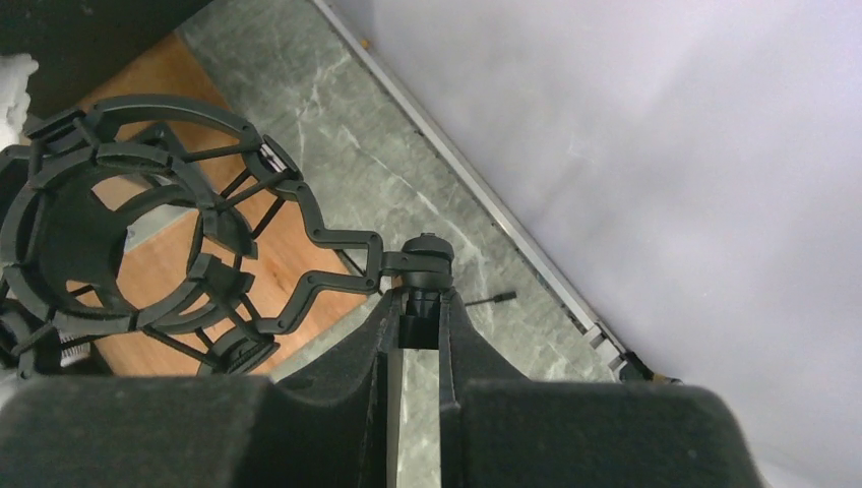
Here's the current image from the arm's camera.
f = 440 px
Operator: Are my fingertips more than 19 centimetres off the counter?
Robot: Yep.
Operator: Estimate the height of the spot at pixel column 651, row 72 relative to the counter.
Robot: 24.6 centimetres.
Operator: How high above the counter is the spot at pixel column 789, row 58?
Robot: 30.2 centimetres.
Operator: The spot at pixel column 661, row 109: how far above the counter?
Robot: 23.4 centimetres.
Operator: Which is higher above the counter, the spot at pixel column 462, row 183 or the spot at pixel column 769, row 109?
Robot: The spot at pixel column 769, row 109.
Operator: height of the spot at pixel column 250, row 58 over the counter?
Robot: 0.0 centimetres.
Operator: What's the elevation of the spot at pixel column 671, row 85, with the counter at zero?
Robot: 25.0 centimetres.
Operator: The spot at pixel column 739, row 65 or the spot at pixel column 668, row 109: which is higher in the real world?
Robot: The spot at pixel column 739, row 65.
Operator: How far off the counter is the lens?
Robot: 44.1 centimetres.
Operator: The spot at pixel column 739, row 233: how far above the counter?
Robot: 21.2 centimetres.
